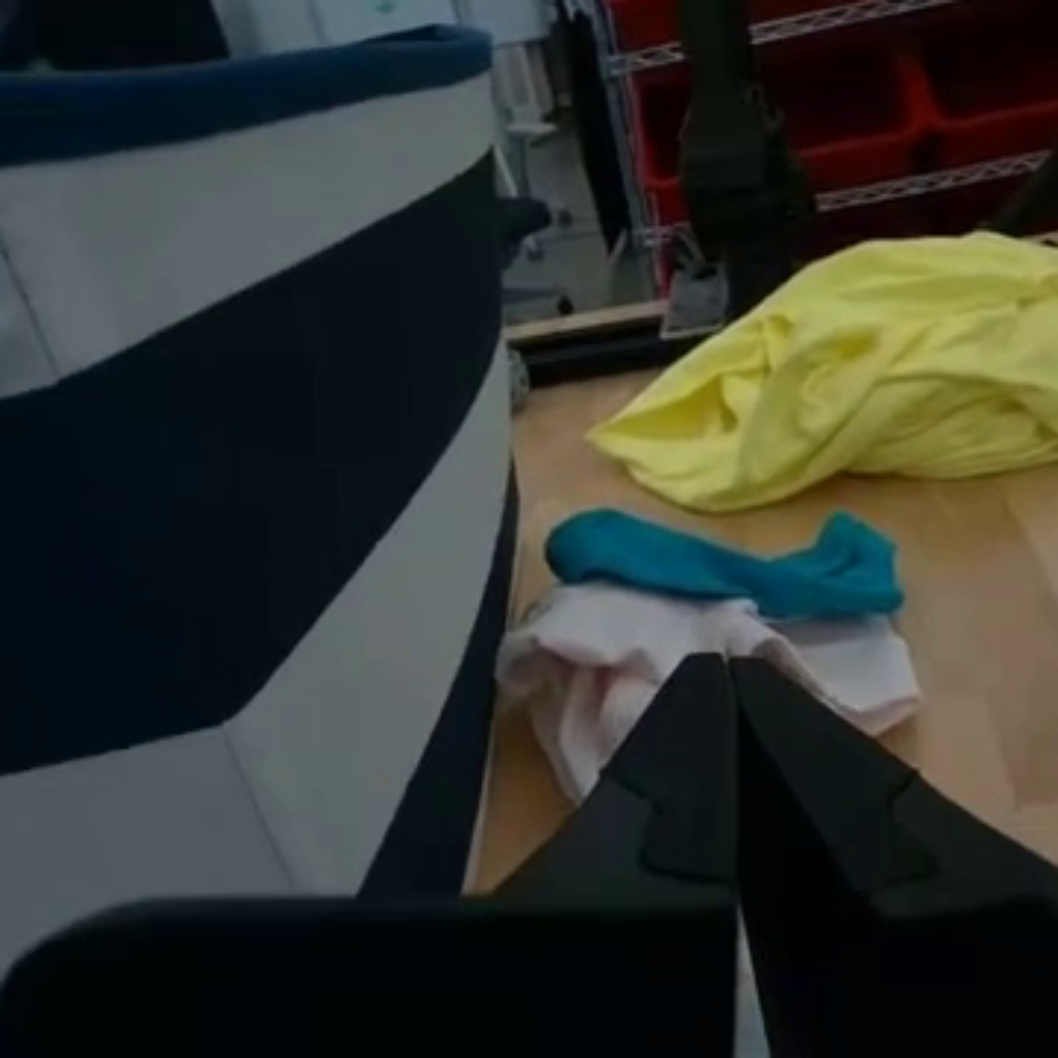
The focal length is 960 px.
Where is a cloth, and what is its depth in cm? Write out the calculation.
Position in the image: (827, 583)
Edges: (547, 560), (891, 569)
Apparent span = √((891 - 547)² + (569 - 560)²) = 344 px
Actual span ≈ 14.7 cm
Depth = focal length · actual span / apparent span = 960 · 14.7 / 344 = 41.0 cm
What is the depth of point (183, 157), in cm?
14.9
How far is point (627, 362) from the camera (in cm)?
75.4
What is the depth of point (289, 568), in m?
0.19
